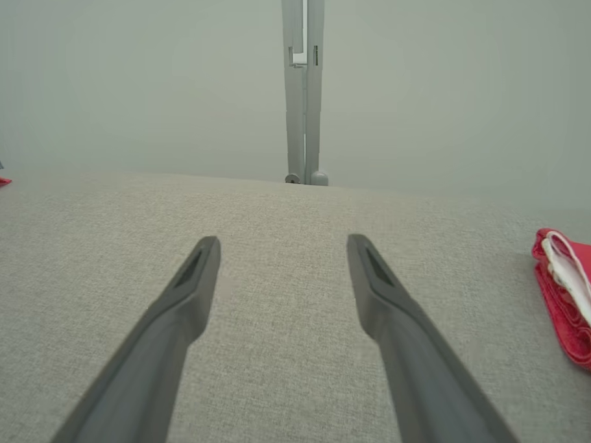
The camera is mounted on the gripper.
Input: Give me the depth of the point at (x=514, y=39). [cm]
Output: 51.1 centimeters
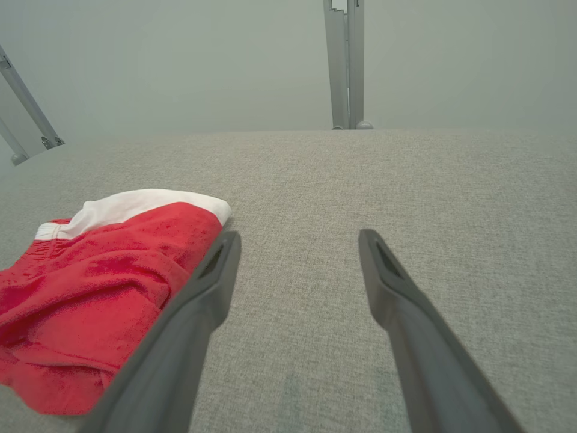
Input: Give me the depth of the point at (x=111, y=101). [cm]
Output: 78.7 centimeters
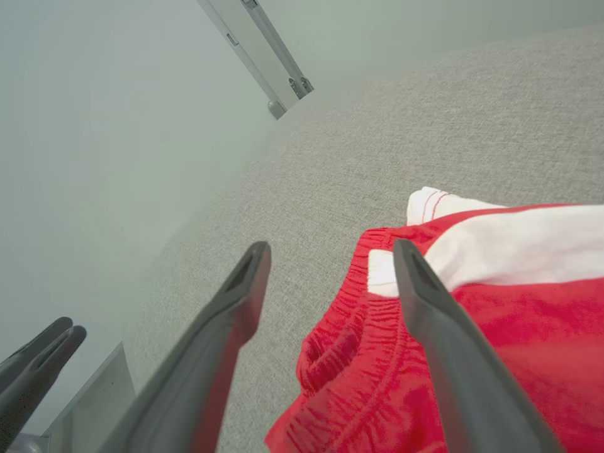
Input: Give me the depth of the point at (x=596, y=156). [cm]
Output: 18.0 centimeters
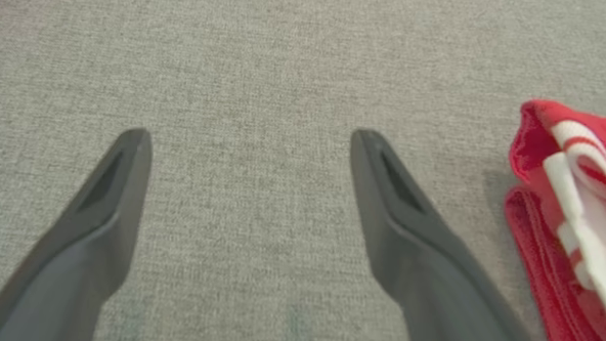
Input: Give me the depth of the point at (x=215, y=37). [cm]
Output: 20.4 centimeters
